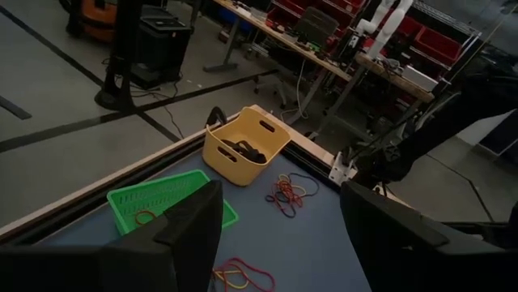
Prompt: Which way should I jog the tool to line it up with the green basket near <151, 195>, left or right?
Response: For the green basket near <151, 195>, it's left.

Prompt: Forward gap along the approach axis between gripper tips and the green basket near <151, 195>?
Response: The green basket near <151, 195> is 24.7 cm ahead.

Prompt: To aim at the green basket near <151, 195>, must I shift up or down in what my camera sees?
Response: Down in the wrist-cam view.

